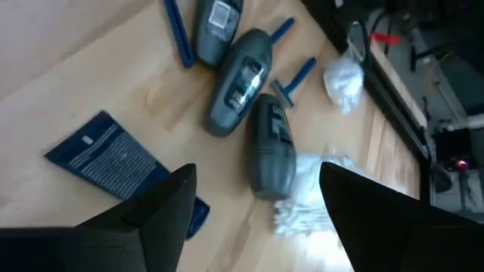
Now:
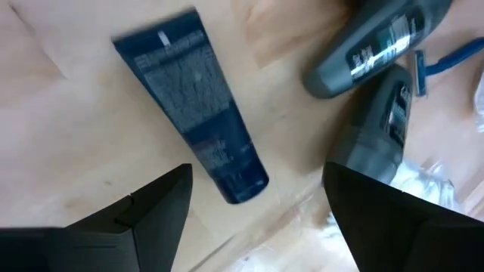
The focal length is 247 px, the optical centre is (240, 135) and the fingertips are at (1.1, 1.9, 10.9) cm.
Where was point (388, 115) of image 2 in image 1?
[272, 128]
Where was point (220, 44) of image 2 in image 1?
[133, 127]
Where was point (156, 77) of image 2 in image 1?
[91, 168]
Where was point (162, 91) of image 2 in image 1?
[99, 176]
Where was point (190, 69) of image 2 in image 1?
[117, 152]
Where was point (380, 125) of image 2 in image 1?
[269, 136]
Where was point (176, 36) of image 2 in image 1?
[98, 135]
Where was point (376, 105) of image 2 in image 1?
[261, 124]
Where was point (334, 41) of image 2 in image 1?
[213, 95]
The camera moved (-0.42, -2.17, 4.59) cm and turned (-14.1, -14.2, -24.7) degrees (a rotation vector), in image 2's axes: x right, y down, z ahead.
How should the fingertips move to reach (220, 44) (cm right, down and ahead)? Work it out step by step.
Match in image 1: (133, 127)
Lens distortion: small
Without the rotation = (133, 127) rotated by (14.1, 14.2, 24.7) degrees = (220, 37)
Disparity in y = 37 - 44 = -7 px, too small to triangulate
Estimated depth ≈ 14.0 cm
Right of the camera = (x - centre x) · depth / focal length = (220 - 240) · 14.0 / 247 = -1.1 cm
Down from the camera = (y - centre y) · depth / focal length = (44 - 135) · 14.0 / 247 = -5.2 cm
From the fingertips = (right, down, depth) - fingertips = (-1.1, -5.2, 14.0) - (1.1, 1.9, 10.9) = (-2.2, -7.1, 3.1) cm
Between the fingers? no
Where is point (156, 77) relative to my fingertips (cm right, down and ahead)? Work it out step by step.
Match in image 1: (91, 168)
Lens distortion: small
Without the rotation = (91, 168) rotated by (14.1, 14.2, 24.7) degrees = (173, 60)
Disparity in x = 173 - 156 = 17 px
Pixels from centre = 173 - 240 = -67 px
Depth = (focal length · move right - pixels from centre · move ahead) / disparity = (247 · (-0.42) - (-67) · 4.59) / 17 = (-103.74 - (-307.53)) / 17 = 203.79 / 17 = 12.0 cm
Right of the camera = (x - centre x) · depth / focal length = (156 - 240) · 12.0 / 247 = -4.1 cm
Down from the camera = (y - centre y) · depth / focal length = (77 - 135) · 12.0 / 247 = -2.8 cm
From the fingertips = (right, down, depth) - fingertips = (-4.1, -2.8, 12.0) - (1.1, 1.9, 10.9) = (-5.2, -4.7, 1.1) cm
Between the fingers? no
